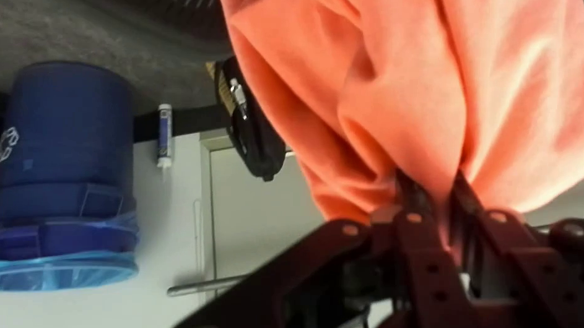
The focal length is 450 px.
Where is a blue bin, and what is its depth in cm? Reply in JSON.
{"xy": [64, 166], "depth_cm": 178.6}
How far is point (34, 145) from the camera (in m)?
1.835
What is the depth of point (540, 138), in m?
0.171
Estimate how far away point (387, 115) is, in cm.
15.8
